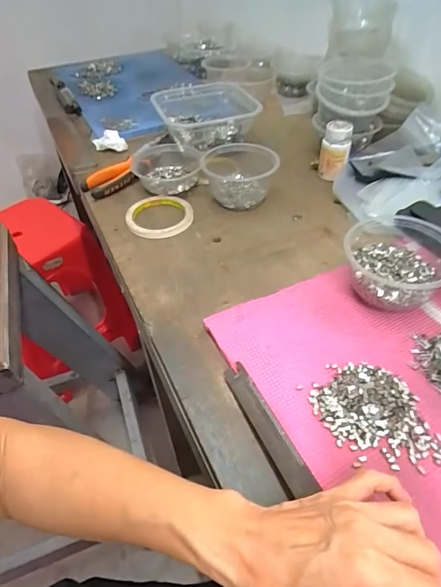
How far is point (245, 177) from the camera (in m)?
0.580
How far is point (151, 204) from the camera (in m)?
0.574
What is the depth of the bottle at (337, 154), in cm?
62.9
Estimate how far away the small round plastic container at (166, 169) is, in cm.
65.0
